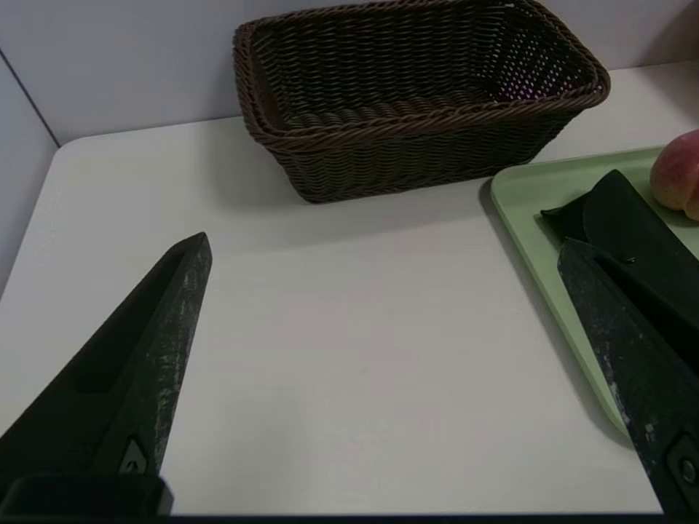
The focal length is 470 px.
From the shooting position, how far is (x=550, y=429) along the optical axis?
0.298 metres

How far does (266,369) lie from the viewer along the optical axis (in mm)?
332

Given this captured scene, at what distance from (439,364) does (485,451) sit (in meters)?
0.064

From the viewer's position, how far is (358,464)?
0.289 meters

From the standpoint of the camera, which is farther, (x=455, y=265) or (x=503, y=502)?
(x=455, y=265)

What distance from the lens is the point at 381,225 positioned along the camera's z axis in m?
0.418

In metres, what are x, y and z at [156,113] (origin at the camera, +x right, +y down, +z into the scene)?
(-0.214, -0.164, 0.517)

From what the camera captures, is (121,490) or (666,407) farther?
(666,407)

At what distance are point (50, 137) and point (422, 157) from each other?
0.406 m

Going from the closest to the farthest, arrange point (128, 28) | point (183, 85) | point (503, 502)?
point (503, 502), point (128, 28), point (183, 85)

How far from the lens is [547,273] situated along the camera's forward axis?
0.374 m

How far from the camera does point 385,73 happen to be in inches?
19.76

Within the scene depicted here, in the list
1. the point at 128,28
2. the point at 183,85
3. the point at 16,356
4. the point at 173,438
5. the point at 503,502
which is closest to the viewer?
the point at 503,502

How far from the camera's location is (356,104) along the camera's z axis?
51.6 cm

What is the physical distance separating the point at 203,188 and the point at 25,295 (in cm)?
17.6

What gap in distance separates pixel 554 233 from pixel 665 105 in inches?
10.38

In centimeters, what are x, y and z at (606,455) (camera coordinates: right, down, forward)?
(15.9, 12.0, 28.7)

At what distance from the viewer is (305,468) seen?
288 millimetres

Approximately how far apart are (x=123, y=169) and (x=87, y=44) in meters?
0.122

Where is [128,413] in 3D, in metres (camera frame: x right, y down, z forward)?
(-0.035, 0.024, 0.073)

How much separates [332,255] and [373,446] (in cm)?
16.3

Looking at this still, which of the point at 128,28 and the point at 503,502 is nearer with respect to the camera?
the point at 503,502

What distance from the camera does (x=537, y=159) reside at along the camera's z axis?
0.469 metres
